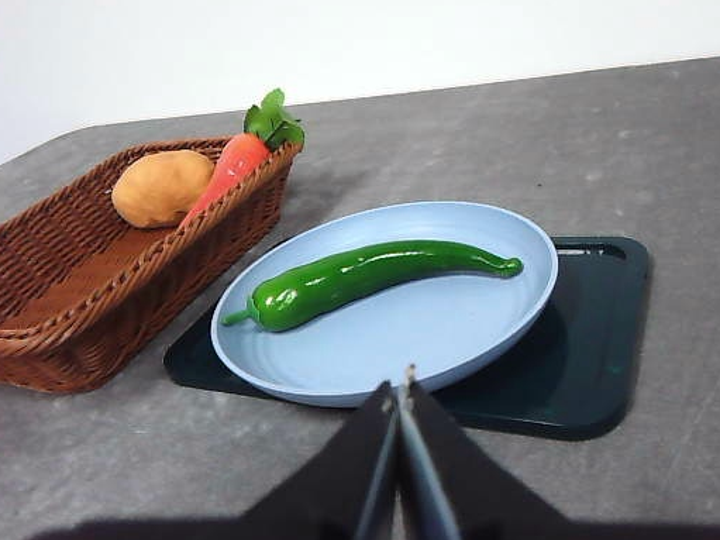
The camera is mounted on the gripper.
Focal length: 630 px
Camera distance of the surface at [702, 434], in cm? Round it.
26
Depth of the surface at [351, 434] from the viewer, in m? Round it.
0.10
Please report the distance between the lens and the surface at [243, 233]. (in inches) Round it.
20
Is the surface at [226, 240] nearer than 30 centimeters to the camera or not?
nope
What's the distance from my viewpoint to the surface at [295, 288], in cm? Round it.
38
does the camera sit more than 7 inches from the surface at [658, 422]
yep
